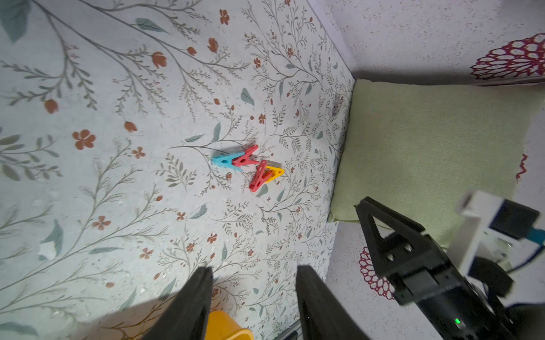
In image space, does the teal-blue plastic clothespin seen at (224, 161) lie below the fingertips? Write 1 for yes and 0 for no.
0.
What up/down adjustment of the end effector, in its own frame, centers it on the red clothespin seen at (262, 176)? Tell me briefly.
The gripper should go 0.075 m down.
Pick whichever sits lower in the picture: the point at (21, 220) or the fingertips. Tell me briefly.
The fingertips are lower in the picture.
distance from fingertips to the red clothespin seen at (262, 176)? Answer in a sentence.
The red clothespin seen at (262, 176) sits 0.243 m from the gripper's fingertips.
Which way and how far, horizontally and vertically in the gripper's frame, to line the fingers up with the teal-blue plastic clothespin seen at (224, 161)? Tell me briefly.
Shift 0.051 m to the left and 0.029 m down.
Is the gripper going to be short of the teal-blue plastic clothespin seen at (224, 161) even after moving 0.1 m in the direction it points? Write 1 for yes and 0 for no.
1
